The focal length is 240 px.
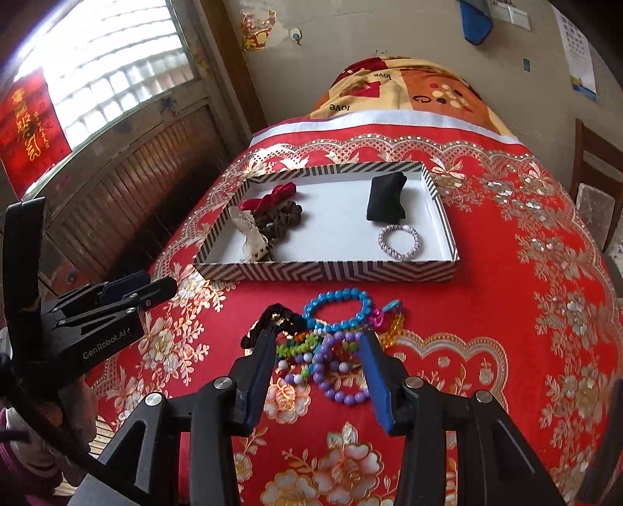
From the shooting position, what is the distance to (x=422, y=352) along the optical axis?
20.4 cm

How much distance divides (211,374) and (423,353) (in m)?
0.225

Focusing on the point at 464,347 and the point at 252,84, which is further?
the point at 252,84

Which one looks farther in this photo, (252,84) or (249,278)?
(252,84)

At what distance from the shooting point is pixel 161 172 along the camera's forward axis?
0.502 metres

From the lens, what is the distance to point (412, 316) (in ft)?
0.753

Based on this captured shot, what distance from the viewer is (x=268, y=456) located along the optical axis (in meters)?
0.173

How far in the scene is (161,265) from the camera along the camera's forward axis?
0.391 metres

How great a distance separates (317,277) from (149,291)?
176 mm

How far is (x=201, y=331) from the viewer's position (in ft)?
0.910

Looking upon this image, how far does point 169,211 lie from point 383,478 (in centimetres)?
70.4

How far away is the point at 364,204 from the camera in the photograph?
35.3cm

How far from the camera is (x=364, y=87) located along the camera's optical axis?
1.729 ft

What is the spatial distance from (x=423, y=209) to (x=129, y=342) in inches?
14.63

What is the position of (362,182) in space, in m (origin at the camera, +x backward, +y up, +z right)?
(-0.391, 0.164, 0.086)

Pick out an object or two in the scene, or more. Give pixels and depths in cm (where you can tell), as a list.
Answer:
- striped box [327, 270]: 25.9 cm
- pale beaded bracelet [399, 238]
- black band [273, 317]
- black pouch [387, 197]: 30.7 cm

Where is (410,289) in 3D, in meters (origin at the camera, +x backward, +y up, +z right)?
(-0.248, -0.014, 0.107)

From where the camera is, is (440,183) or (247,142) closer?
(440,183)
